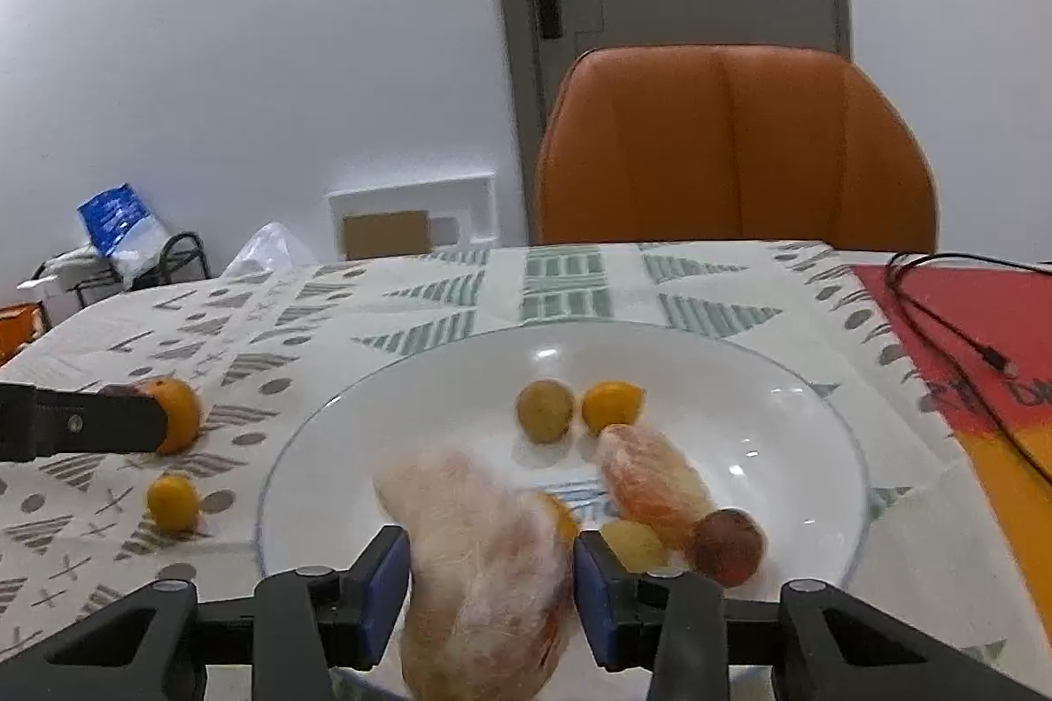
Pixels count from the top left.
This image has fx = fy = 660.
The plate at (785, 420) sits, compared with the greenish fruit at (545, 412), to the right in the photo.
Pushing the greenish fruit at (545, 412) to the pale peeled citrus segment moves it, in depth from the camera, closer
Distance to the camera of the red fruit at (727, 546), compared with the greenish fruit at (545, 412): closer.
